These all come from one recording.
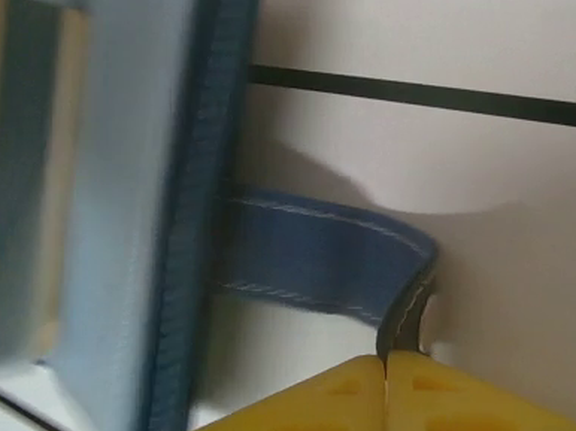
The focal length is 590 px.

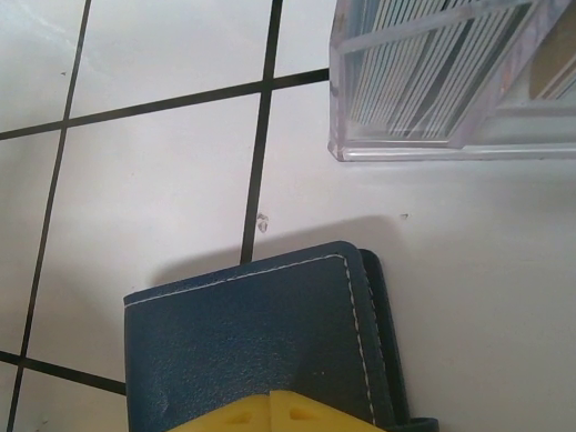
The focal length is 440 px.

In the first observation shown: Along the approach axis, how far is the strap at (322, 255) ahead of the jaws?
Approximately 2.7 centimetres.
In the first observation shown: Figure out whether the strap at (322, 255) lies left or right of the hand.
Hmm, left.
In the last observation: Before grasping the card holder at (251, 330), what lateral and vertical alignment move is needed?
Shift it 0.5 centimetres to the left and 0.8 centimetres up.
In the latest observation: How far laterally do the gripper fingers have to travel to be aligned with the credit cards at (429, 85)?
About 2.9 centimetres to the right.
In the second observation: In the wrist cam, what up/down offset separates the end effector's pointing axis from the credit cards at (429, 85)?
Around 6.5 centimetres up, I think.
